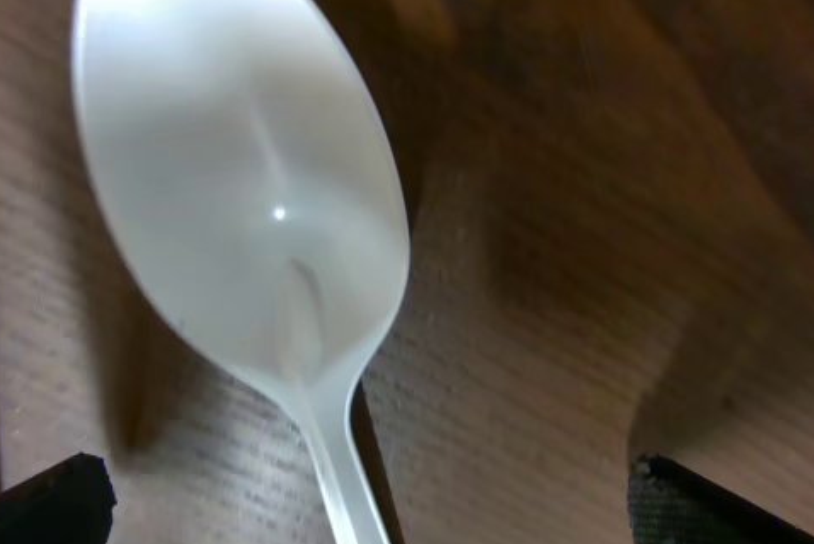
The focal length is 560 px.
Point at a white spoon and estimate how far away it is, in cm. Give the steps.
Position in the image: (244, 173)
Edge pixels: (162, 316), (408, 234)
Apparent size = sqrt((408 - 162)^2 + (316 - 234)^2) = 259 px
Real size ≈ 3.8 cm
Distance from the camera = focal length * real size / apparent size = 560 * 3.8 / 259 = 8.2 cm
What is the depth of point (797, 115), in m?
0.07
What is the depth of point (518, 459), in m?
0.10
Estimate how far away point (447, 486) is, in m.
0.10
